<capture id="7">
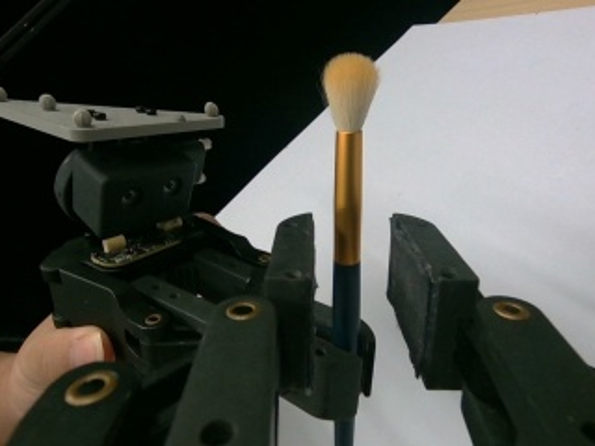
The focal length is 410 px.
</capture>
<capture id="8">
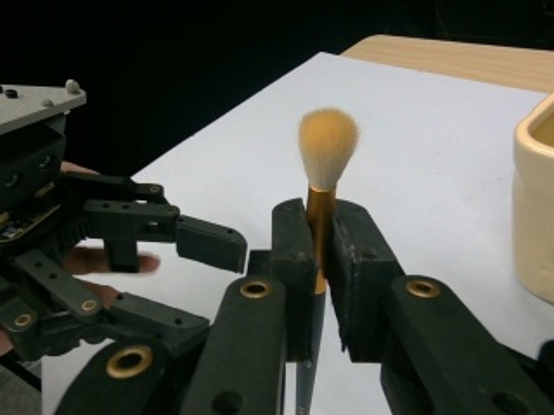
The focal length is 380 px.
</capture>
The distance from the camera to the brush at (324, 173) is 9 cm.
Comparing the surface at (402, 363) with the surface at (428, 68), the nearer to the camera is the surface at (402, 363).
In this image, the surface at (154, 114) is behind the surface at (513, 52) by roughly 64 cm.
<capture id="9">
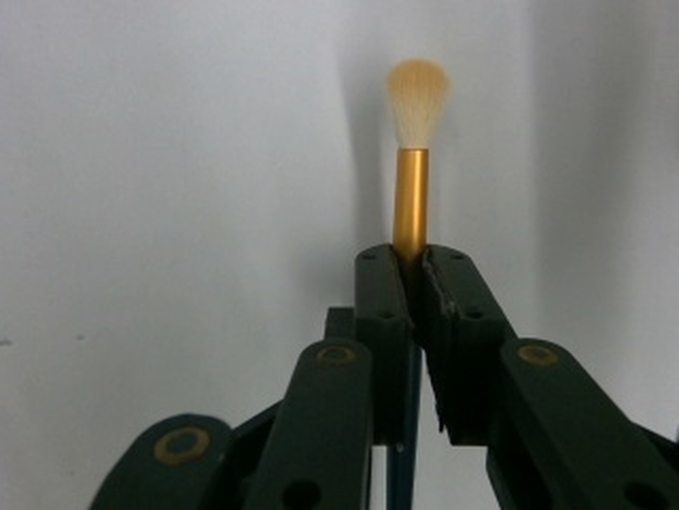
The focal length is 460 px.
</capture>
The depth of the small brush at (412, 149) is 8 cm.
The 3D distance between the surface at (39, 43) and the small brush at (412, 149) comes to 8 cm.
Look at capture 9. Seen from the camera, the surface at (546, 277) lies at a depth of 12 cm.
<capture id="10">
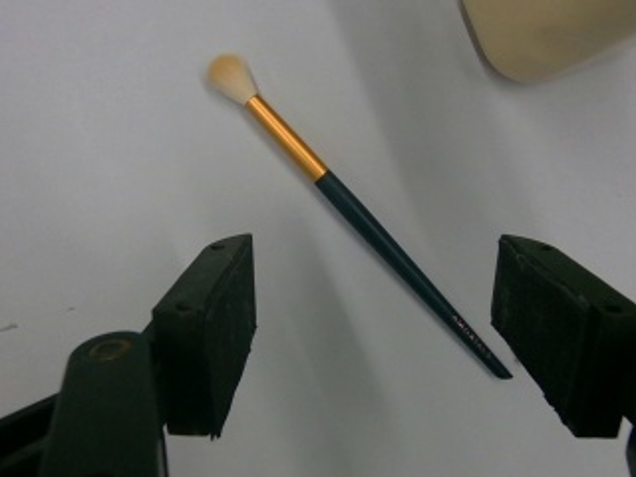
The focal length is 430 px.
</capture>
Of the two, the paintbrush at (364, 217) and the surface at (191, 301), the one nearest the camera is the surface at (191, 301).
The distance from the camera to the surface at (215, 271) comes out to 8 cm.
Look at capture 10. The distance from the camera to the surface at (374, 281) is 16 cm.
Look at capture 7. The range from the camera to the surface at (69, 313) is 16 cm.
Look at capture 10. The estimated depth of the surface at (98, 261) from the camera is 14 cm.
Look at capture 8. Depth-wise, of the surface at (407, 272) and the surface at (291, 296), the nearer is the surface at (291, 296).
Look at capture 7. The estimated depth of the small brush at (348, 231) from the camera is 9 cm.
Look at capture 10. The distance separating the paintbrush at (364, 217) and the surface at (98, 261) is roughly 9 cm.
